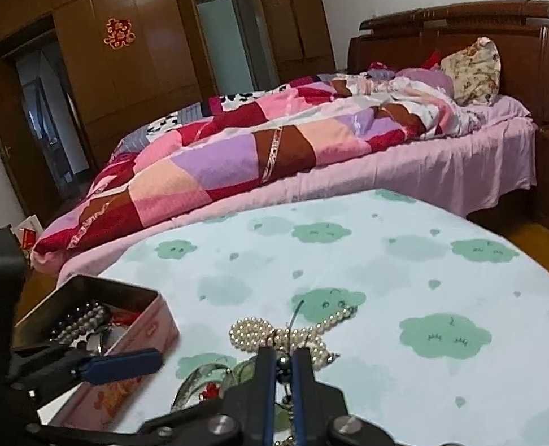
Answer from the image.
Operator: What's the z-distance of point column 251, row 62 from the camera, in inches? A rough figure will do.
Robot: Depth: 147 in.
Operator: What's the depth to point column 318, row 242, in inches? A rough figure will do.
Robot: I'd say 15 in.
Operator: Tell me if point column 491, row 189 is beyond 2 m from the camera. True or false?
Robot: false
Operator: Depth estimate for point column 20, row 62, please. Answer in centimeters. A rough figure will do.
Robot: Somewhere near 310 cm.
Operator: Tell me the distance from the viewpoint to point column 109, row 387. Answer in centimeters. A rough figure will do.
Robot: 22 cm or so.
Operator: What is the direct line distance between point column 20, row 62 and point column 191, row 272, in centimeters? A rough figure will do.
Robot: It comes to 460 cm.
